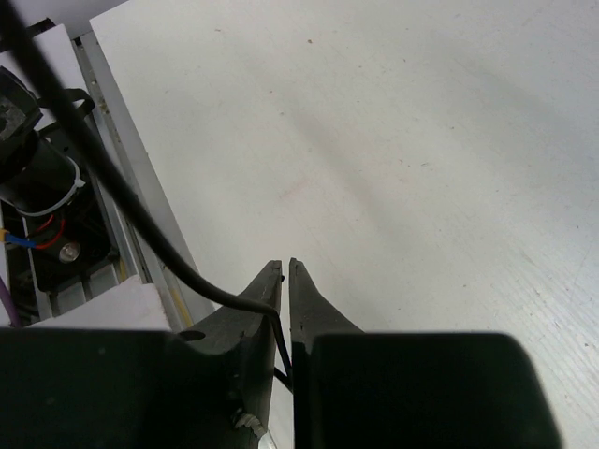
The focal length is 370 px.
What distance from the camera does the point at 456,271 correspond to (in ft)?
0.844

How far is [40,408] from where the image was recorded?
3.0 centimetres

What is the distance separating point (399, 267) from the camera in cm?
26.6

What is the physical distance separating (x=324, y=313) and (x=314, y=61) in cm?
34.9

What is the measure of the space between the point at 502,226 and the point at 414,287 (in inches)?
3.16

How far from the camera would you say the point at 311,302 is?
100mm

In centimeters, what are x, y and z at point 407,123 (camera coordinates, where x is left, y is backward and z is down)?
(-9.5, -32.3, -9.5)

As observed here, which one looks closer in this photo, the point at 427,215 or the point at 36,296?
the point at 427,215

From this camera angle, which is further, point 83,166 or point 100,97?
point 100,97

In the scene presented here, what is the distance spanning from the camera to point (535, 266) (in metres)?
0.249

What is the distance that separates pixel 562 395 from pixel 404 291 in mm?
107

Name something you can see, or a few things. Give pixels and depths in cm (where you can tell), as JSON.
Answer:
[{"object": "desk", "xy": [421, 140], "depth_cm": 31.2}, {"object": "cord", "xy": [140, 224]}]

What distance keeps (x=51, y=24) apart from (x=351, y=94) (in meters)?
0.452

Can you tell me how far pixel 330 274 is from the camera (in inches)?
10.74

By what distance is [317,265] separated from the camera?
0.278m

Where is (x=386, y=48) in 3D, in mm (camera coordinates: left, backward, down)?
(-88, -371, -185)

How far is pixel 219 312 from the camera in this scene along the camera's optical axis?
9.4 cm

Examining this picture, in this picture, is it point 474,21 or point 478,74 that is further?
point 474,21
